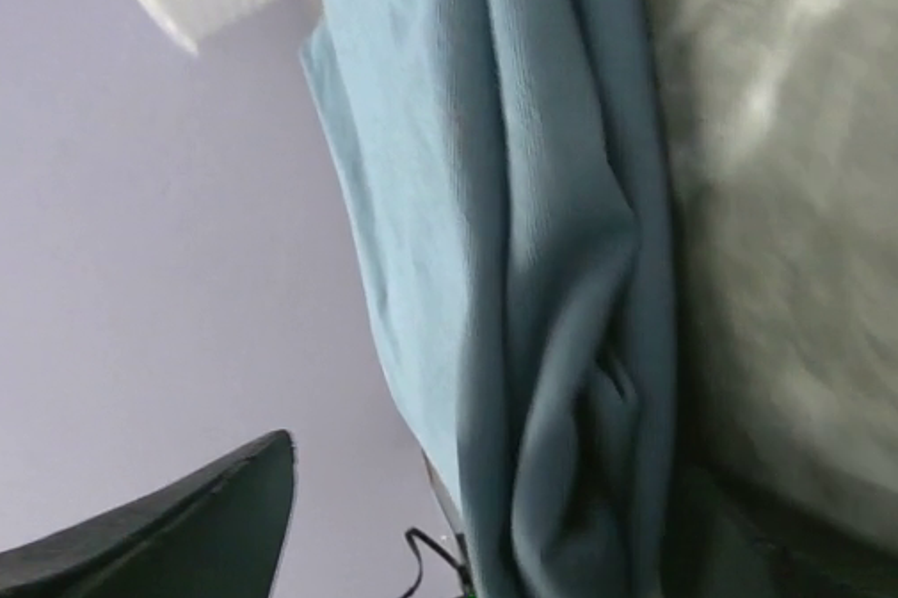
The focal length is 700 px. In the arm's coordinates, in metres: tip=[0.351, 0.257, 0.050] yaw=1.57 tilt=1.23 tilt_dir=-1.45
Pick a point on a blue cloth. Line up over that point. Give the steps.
Blue cloth: pixel (481, 66)
Spot straight below the gripper: (625, 398)
Offset right in the image ≈ -0.025 m
Offset up in the image ≈ 0.072 m
Image right, in the arm's axes = (cos(yaw), sin(yaw)) = (cos(1.57), sin(1.57)) = (0.001, 1.000)
Image up, in the arm's axes = (-sin(yaw), cos(yaw)) = (-1.000, 0.001)
Move = offset right × image right + offset up × image up = -0.025 × (0.001, 1.000) + 0.072 × (-1.000, 0.001) = (-0.072, -0.025) m
Goal = tip + move = (0.351, 0.257) + (-0.072, -0.025) = (0.279, 0.232) m
Length of the move = √((-0.072)² + (-0.025)²) = 0.076 m
Lined up to begin with (within 0.02 m)? 0.076 ≥ 0.02, so no
